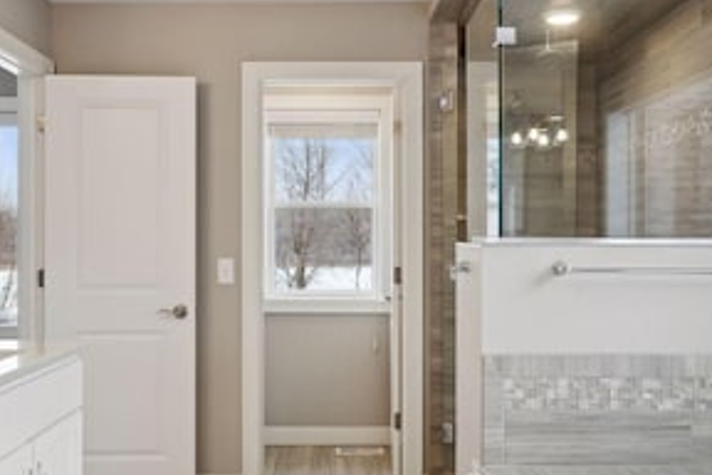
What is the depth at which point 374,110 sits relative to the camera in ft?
16.3

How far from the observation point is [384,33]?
390cm

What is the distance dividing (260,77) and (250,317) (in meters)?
1.15

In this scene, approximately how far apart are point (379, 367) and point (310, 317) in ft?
1.68

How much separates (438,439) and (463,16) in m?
2.04

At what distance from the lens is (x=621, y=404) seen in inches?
103

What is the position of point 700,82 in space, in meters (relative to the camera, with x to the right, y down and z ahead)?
(1.19, -0.53, 2.85)

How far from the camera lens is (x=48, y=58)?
3.78m

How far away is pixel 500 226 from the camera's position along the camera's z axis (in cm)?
273

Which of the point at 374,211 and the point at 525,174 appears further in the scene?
the point at 374,211

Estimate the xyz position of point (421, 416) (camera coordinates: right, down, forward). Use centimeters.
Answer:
(31, 86, 388)

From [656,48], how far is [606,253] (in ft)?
2.53

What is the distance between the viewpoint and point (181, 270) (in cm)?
371

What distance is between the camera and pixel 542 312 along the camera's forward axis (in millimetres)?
2611

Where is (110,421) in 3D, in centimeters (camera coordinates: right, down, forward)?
(-115, 86, 368)

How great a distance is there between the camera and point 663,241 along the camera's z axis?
2.69 meters

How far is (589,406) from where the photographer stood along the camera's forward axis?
2.62 m

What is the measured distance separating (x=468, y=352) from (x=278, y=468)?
1.89m

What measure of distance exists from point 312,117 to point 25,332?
215cm

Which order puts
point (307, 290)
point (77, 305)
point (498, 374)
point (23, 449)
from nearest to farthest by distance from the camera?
1. point (23, 449)
2. point (498, 374)
3. point (77, 305)
4. point (307, 290)

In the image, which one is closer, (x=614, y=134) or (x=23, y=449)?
(x=23, y=449)

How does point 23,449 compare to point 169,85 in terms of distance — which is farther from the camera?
point 169,85

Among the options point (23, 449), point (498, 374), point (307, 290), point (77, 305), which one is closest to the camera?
point (23, 449)
